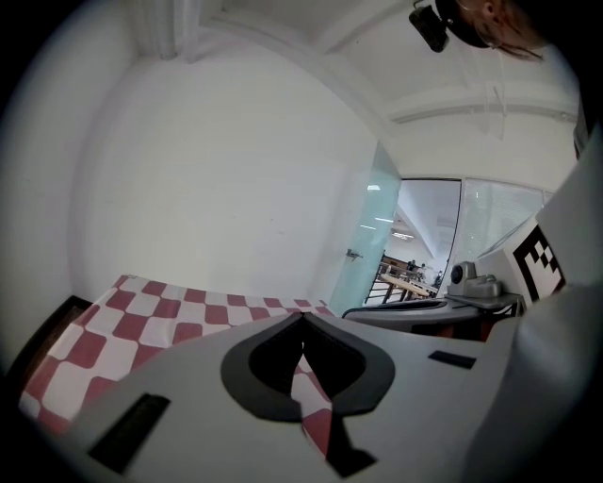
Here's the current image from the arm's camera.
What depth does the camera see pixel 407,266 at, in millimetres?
about 2984 mm
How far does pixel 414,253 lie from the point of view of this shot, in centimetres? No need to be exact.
about 298 cm
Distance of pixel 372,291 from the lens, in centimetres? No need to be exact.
about 277 cm
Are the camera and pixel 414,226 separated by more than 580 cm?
no
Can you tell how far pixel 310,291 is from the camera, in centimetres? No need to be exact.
about 141 cm
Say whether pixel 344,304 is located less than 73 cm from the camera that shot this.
no
